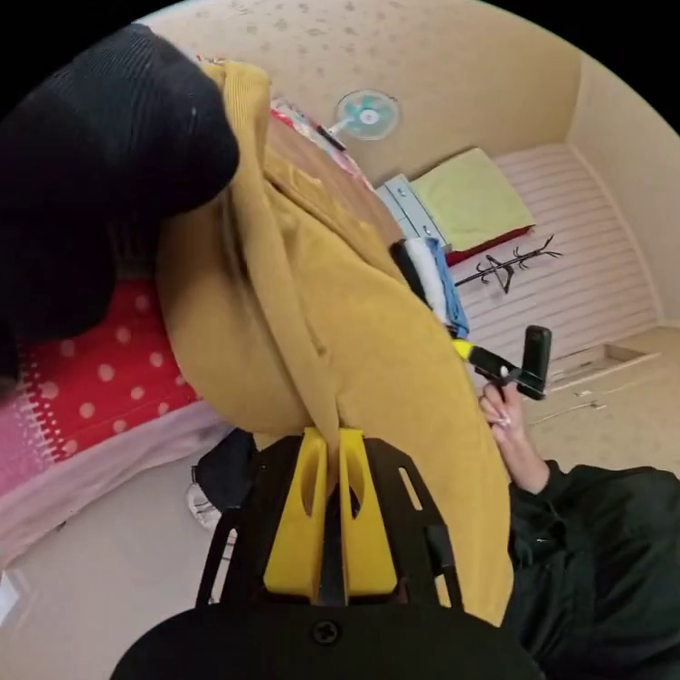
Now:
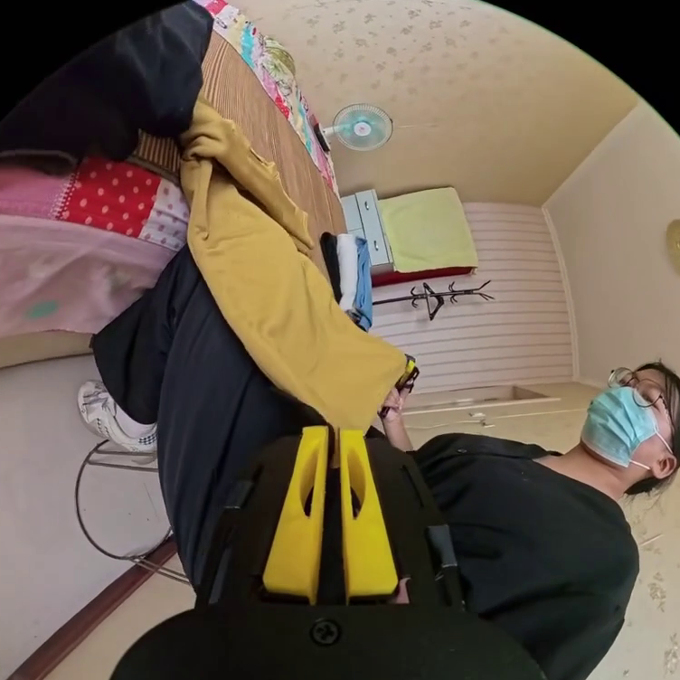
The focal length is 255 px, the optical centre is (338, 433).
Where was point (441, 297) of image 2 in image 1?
[509, 265]
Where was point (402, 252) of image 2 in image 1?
[455, 229]
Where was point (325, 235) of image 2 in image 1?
[395, 246]
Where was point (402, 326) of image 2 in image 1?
[478, 306]
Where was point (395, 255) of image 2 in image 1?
[449, 234]
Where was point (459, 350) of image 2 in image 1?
[542, 318]
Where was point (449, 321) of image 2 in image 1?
[524, 289]
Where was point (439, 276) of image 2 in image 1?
[499, 244]
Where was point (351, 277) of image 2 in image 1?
[435, 285]
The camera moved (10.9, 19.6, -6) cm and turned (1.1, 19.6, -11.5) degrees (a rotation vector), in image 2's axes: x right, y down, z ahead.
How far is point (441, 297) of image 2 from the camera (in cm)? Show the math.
Match in image 1: (509, 265)
Lens distortion: too large to triangulate
Depth ≈ 252.7 cm
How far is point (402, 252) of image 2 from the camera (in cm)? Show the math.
Match in image 1: (455, 229)
Lens distortion: too large to triangulate
Depth ≈ 229.7 cm
